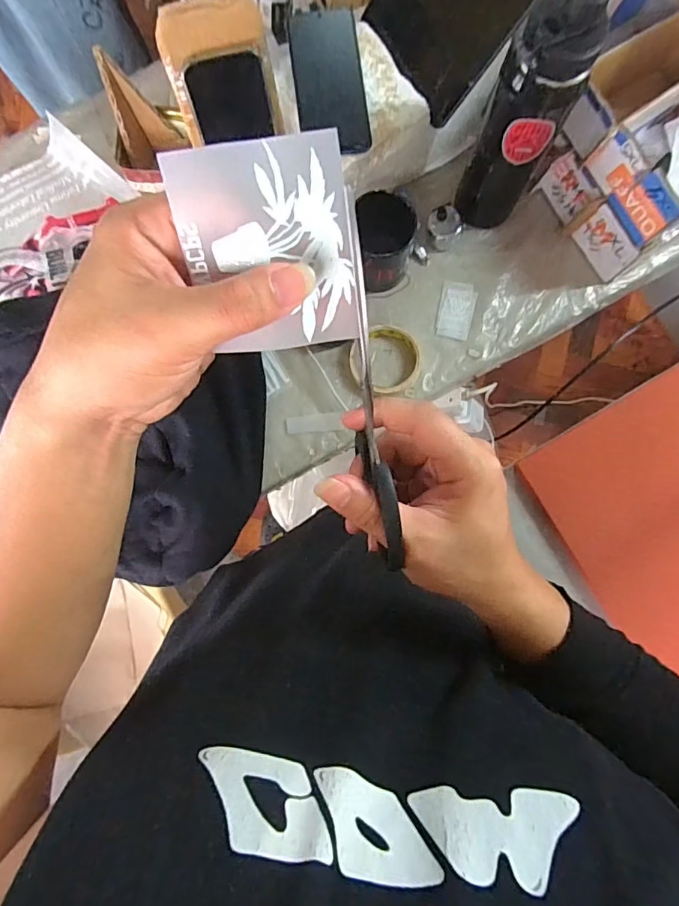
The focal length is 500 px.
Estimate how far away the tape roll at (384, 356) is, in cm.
64.4
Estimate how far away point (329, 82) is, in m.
0.564
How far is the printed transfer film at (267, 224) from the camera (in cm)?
20.6
